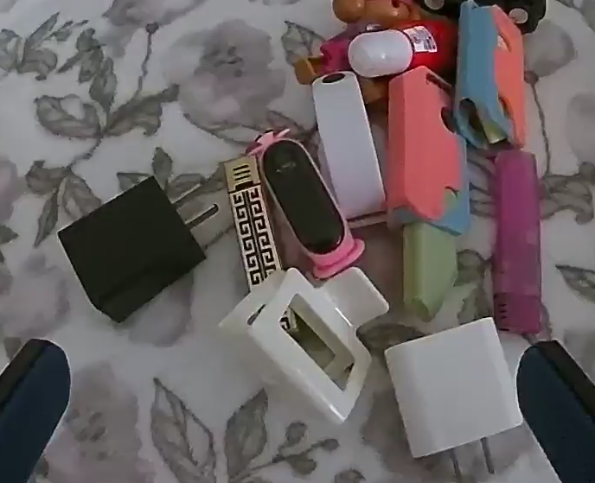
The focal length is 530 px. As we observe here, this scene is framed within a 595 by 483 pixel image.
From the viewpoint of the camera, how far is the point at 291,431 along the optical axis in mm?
204

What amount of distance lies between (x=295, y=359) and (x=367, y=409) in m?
0.05

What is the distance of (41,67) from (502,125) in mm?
271

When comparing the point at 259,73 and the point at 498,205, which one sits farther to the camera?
the point at 259,73

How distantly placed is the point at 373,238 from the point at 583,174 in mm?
106

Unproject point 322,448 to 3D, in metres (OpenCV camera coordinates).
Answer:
(0.010, 0.082, 0.200)

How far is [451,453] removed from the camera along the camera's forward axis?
0.19 metres

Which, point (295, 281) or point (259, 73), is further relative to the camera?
point (259, 73)

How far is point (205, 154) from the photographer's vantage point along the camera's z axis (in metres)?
0.26

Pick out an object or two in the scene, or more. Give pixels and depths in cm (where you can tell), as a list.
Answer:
- purple stick (518, 239): 20.9 cm
- white charger (453, 397): 17.5 cm
- white roll (349, 144): 19.7 cm
- white clip (297, 356): 17.6 cm
- pink-and-black band (306, 205)
- black charger (131, 261): 21.2 cm

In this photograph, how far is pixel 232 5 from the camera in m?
0.29

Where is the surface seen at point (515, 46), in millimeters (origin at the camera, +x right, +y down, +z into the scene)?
(108, -94, 232)

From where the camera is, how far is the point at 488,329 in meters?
0.18

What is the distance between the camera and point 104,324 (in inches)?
9.07

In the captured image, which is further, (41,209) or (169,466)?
(41,209)

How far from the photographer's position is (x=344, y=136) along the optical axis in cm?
19.7

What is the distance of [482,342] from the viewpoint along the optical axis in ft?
0.59

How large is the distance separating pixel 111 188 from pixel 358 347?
0.475 ft
